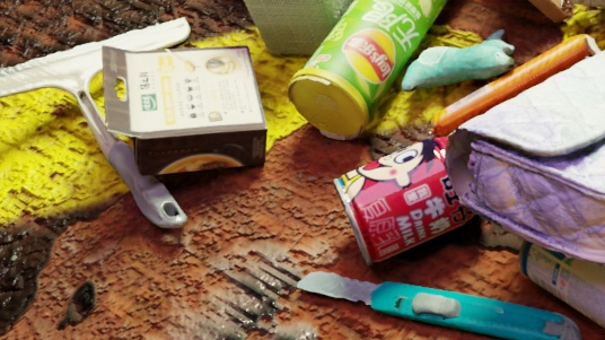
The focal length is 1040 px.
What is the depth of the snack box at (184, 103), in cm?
85.6
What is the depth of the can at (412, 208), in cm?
73.7
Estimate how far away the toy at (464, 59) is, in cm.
85.8
